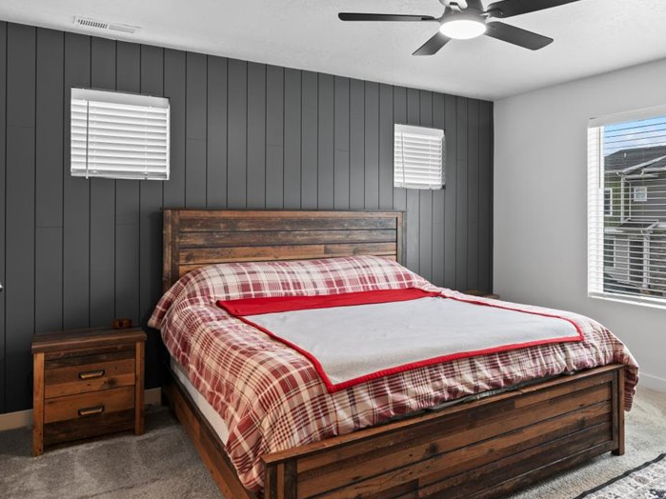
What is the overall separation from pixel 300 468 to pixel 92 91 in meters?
2.96

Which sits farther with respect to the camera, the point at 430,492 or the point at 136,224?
the point at 136,224

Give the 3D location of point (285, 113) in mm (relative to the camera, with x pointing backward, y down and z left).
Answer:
(-4453, -1082, 355)

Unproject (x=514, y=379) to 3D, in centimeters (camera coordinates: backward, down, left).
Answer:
(-251, 60, -85)

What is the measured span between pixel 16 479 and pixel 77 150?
6.41 feet

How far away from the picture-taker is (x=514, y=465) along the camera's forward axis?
2.51 m

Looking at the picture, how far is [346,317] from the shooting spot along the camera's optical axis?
3.18 meters

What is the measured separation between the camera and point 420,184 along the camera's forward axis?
5085mm

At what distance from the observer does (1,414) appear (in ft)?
12.3

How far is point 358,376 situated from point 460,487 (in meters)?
0.71

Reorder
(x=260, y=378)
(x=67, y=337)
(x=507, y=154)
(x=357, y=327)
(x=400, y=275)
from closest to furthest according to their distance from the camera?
1. (x=260, y=378)
2. (x=357, y=327)
3. (x=67, y=337)
4. (x=400, y=275)
5. (x=507, y=154)

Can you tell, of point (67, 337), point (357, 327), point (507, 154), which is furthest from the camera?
point (507, 154)

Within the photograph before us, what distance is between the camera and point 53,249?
12.5ft

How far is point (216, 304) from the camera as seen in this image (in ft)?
11.8

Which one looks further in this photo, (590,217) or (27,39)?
(590,217)

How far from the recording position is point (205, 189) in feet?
13.8

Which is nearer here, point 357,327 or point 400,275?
point 357,327

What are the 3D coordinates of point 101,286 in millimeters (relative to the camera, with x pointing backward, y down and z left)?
(-3940, 234, 1502)

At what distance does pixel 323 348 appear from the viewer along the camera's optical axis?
245 centimetres

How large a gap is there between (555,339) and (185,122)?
2.92 meters

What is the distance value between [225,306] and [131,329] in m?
0.68

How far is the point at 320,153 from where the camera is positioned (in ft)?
15.1

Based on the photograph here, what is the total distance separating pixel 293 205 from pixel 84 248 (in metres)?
1.48
